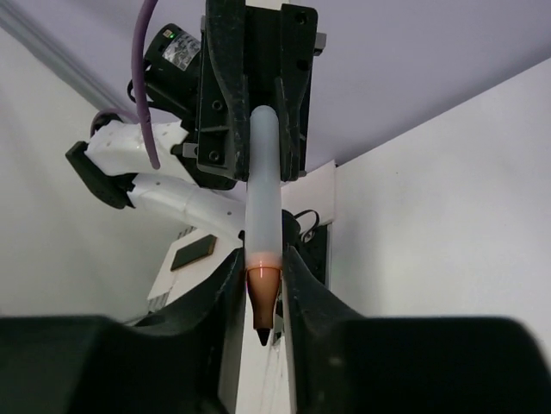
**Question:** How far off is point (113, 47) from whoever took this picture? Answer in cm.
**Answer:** Around 55 centimetres.

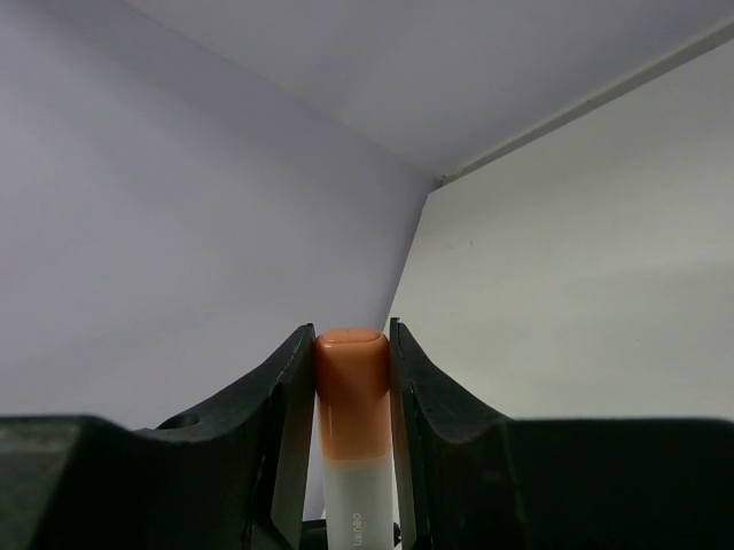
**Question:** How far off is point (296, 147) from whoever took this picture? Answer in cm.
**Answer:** Around 73 centimetres.

